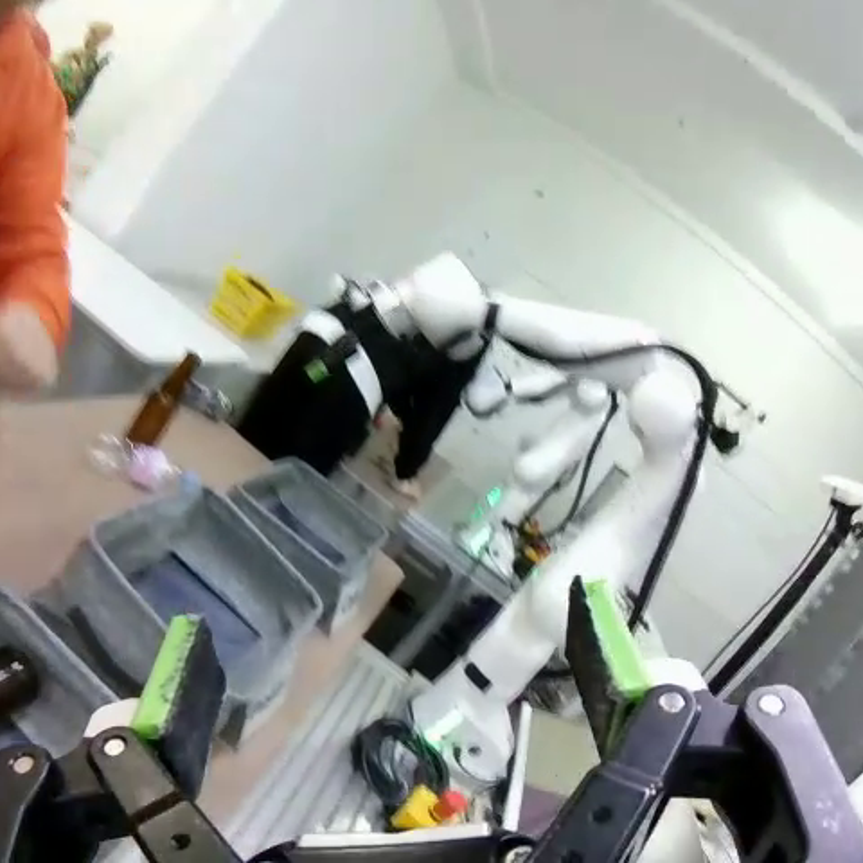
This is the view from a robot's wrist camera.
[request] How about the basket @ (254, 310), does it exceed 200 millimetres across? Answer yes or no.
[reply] yes
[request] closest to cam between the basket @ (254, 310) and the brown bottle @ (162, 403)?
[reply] The brown bottle is in front.
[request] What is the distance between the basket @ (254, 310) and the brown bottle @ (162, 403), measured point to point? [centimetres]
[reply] Just about 152.2 centimetres.
